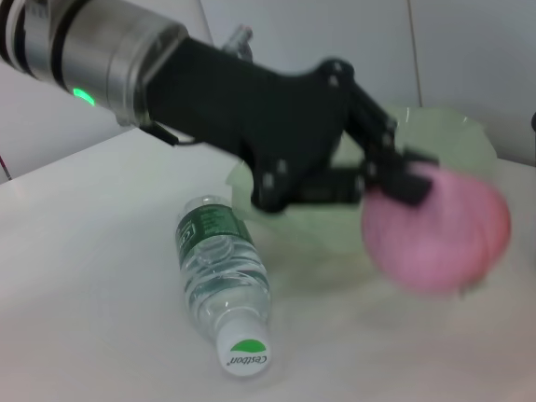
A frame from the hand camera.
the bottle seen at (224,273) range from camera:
37.5 centimeters.
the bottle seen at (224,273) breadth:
5.7 centimeters.
